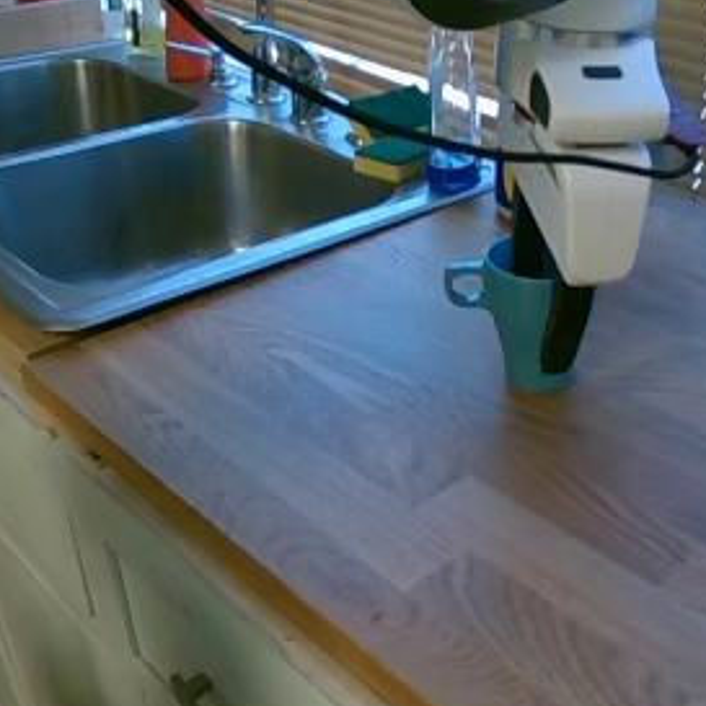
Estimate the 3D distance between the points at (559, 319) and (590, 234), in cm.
9.4
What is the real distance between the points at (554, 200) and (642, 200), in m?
0.058
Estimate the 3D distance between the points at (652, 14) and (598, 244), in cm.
12.7
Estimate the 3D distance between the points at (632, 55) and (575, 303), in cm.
14.8
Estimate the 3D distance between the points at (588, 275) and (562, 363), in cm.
11.0
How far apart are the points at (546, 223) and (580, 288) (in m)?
0.044
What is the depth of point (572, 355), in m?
0.644
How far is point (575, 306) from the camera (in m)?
0.612
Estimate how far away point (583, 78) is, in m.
0.520
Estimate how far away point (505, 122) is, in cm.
68.2
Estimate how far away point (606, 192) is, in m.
0.524
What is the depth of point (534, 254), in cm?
69.9
